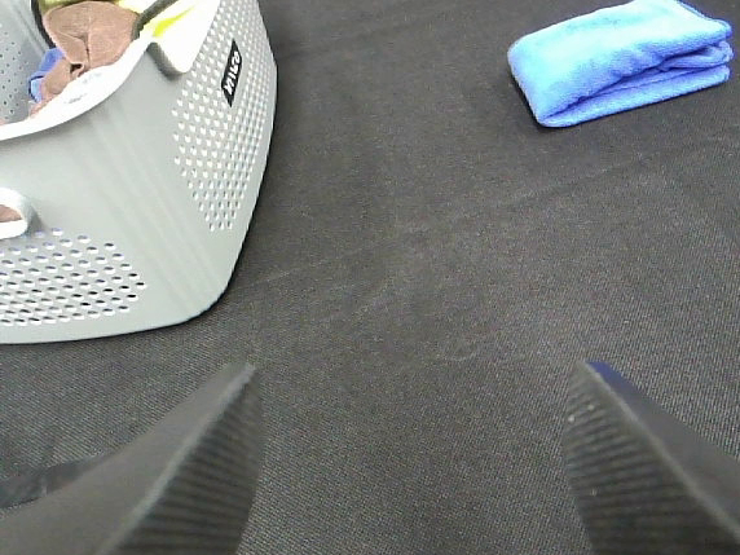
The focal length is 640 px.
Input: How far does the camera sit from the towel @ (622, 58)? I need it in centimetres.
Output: 51.2cm.
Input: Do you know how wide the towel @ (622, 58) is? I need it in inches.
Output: 3.4in.
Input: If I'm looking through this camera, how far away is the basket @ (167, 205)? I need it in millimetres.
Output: 387mm.
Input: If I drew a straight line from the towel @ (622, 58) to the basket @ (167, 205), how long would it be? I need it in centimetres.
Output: 36.1cm.
